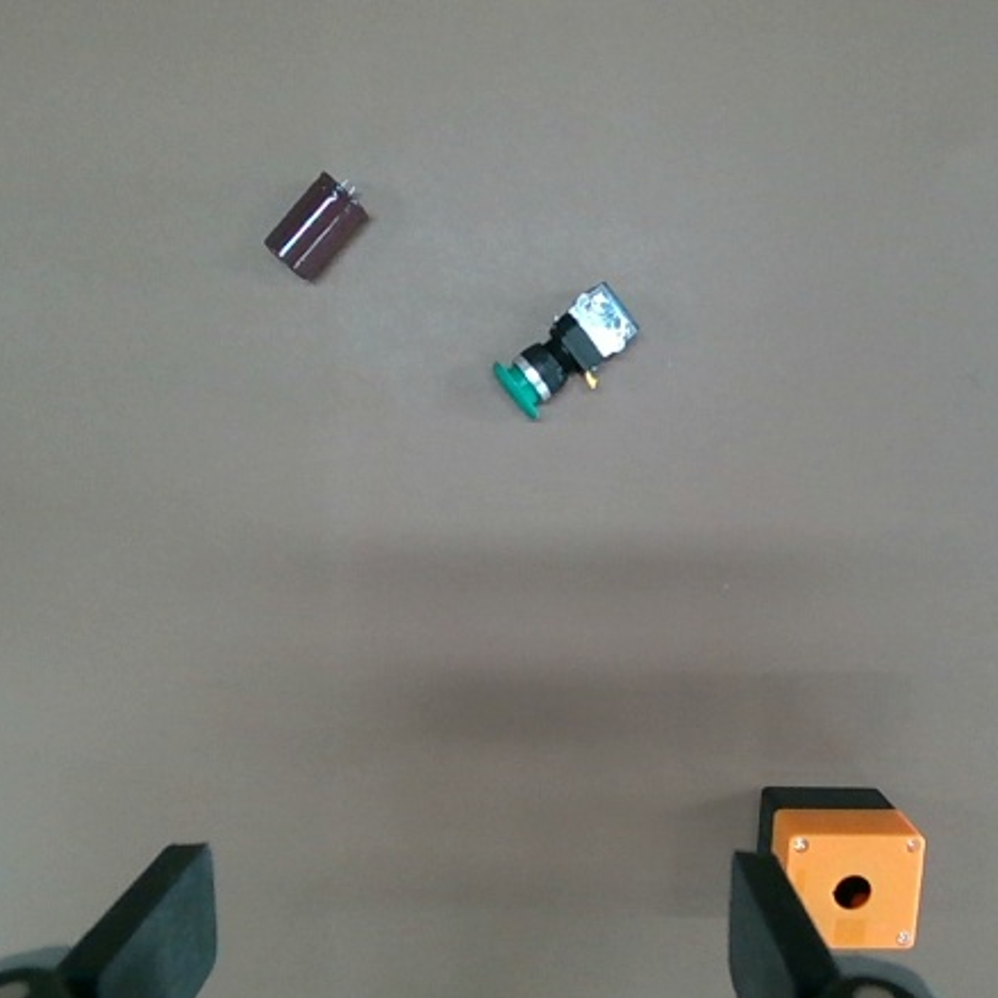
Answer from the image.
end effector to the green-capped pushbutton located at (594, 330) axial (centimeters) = 33.2
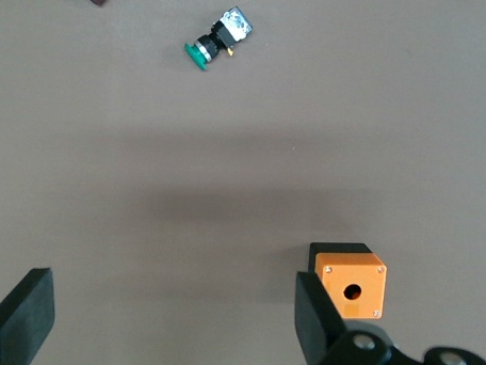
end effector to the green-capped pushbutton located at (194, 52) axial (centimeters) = 33.4
